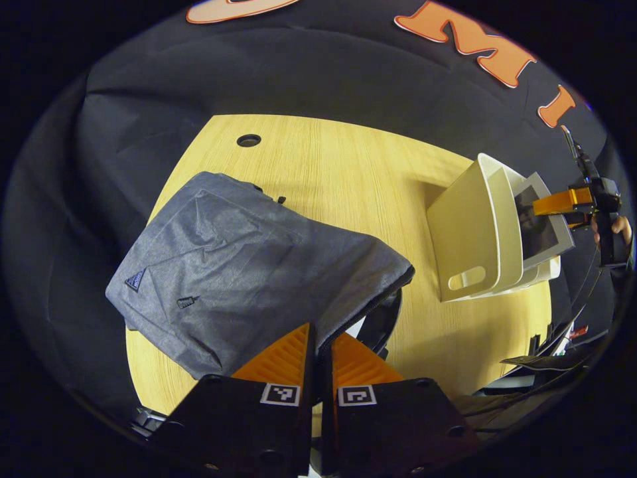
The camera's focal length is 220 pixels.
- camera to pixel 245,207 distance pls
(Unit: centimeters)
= 30.8
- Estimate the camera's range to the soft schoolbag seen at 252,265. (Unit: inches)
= 10.8
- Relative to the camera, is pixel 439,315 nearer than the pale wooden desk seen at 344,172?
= yes
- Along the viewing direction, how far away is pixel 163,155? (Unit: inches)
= 19.1
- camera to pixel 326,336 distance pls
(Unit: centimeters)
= 11.8
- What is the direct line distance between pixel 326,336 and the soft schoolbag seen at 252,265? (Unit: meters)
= 0.185
